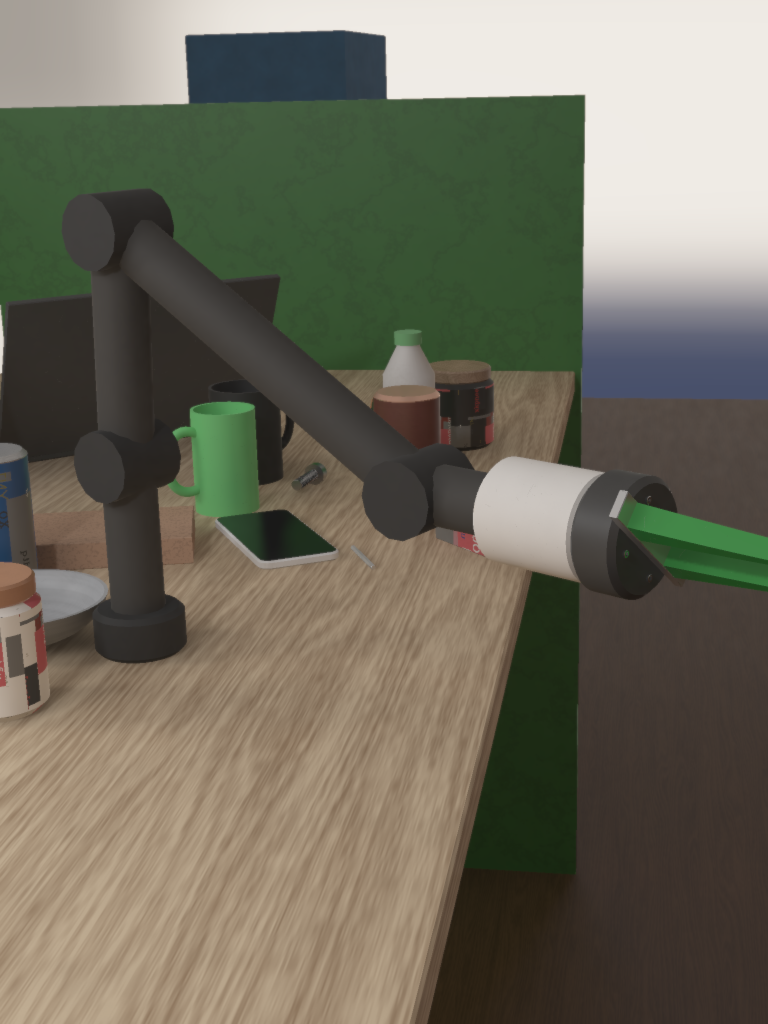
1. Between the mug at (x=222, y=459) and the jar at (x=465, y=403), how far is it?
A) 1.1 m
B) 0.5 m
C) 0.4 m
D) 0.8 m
C
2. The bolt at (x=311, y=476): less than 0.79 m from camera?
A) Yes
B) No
B
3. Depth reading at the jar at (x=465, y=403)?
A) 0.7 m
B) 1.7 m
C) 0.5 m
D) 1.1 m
B
